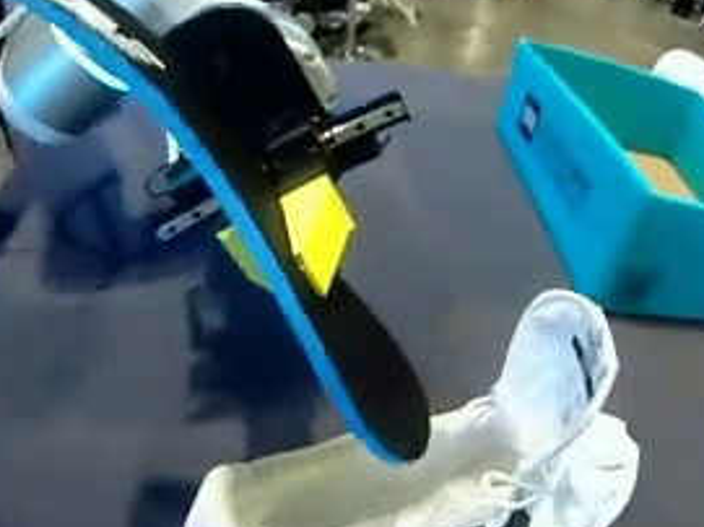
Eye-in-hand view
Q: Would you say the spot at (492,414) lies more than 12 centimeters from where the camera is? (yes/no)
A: Yes
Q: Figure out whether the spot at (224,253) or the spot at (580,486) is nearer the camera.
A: The spot at (580,486)
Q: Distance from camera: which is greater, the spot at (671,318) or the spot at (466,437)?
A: The spot at (671,318)
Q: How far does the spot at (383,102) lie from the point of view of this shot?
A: 25.8 centimeters
